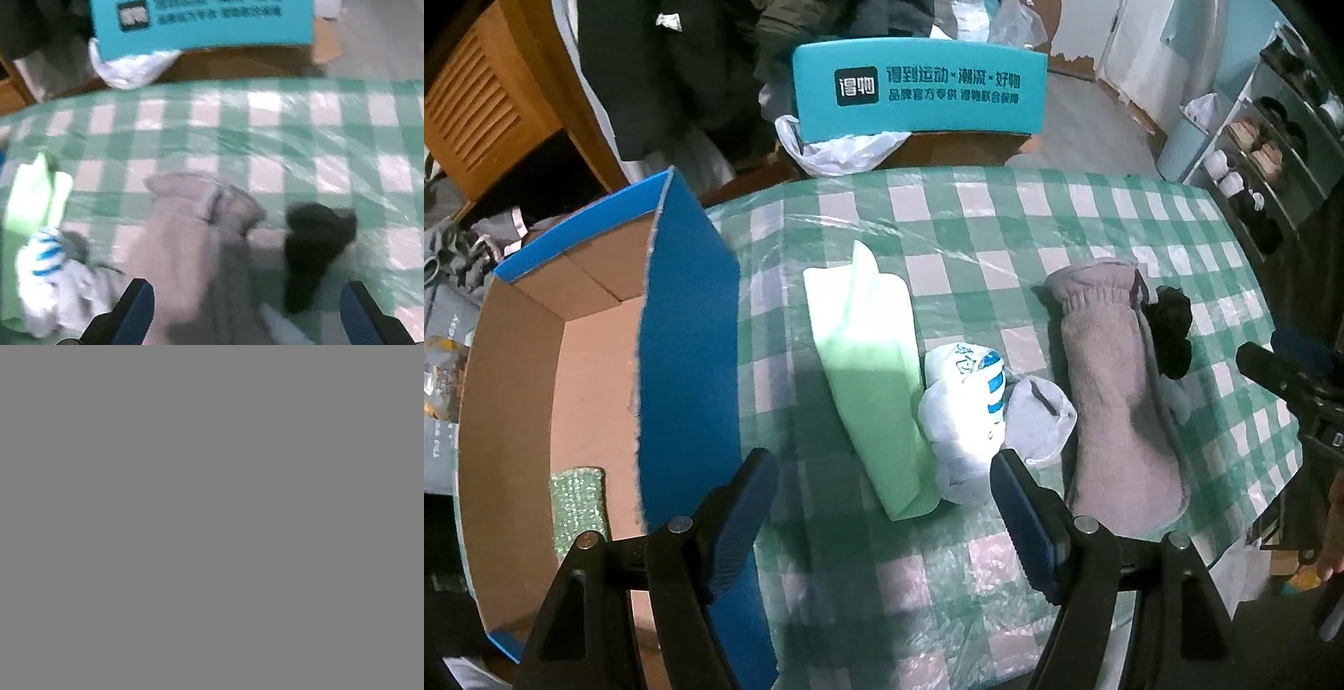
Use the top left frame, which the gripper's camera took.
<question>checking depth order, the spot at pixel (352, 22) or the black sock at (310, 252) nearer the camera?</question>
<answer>black sock at (310, 252)</answer>
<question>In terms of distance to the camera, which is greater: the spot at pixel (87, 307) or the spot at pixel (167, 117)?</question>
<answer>spot at pixel (167, 117)</answer>
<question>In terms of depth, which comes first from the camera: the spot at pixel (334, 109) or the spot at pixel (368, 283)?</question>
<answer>spot at pixel (368, 283)</answer>
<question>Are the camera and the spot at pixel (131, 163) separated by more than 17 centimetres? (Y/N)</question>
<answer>Y.</answer>
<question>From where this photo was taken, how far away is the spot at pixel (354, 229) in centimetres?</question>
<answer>21.6</answer>
